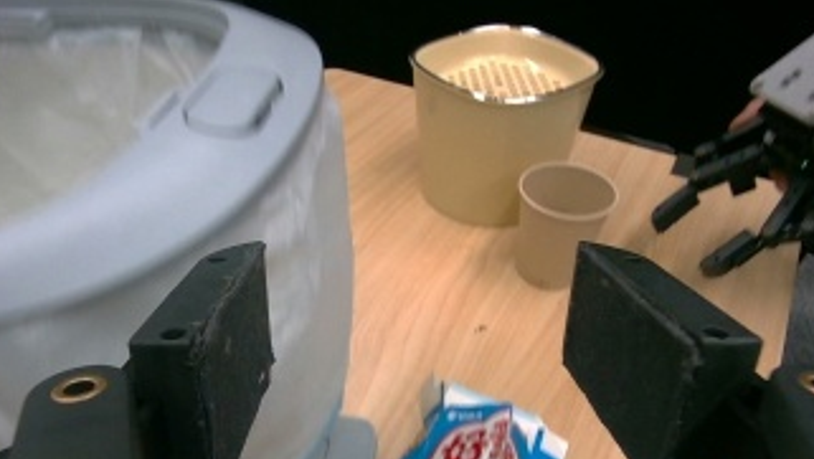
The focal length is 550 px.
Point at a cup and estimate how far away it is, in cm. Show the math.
Pixel: (566, 193)
Edges: (564, 288), (568, 164)
Span in the image = sqrt((568 - 564)**2 + (288 - 164)**2) = 124 px
Actual span ~ 10.0 cm
Distance from the camera = focal length * actual span / span in the image = 550 * 10.0 / 124 = 44.4 cm
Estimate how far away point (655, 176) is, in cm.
57.4
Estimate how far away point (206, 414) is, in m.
0.075
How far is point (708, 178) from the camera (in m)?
0.424
